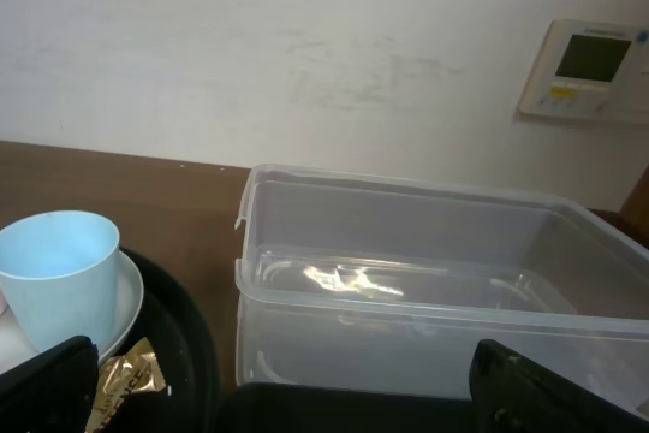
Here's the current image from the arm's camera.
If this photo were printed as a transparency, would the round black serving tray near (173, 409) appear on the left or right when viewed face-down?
right
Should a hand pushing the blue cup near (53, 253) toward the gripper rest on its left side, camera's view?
yes
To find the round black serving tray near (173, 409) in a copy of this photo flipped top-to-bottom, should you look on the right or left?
left
